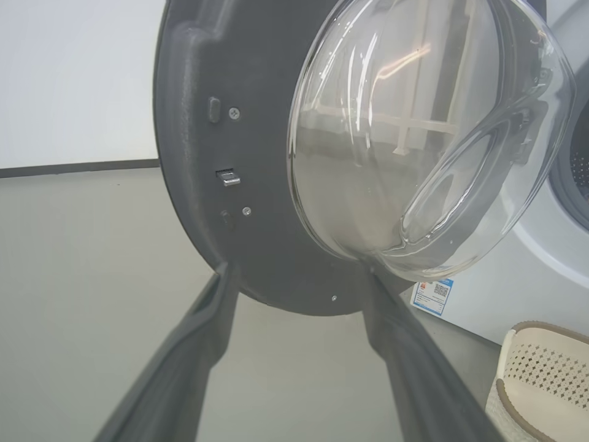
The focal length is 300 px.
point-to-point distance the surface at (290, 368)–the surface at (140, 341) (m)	0.334
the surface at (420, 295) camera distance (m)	0.678
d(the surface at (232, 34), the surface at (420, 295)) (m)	0.659
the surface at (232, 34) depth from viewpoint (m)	0.189
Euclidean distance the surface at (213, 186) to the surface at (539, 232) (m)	0.536
